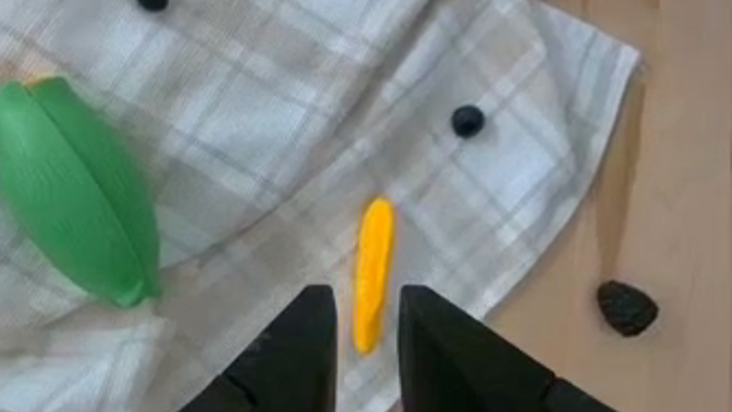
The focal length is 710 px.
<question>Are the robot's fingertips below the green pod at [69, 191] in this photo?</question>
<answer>yes</answer>
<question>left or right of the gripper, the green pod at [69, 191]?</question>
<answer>left</answer>
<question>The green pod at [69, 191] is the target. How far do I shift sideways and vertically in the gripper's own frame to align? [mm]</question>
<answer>left 94 / down 25</answer>
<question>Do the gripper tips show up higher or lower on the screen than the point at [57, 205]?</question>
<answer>lower</answer>
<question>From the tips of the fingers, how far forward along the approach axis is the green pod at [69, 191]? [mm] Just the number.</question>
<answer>131</answer>
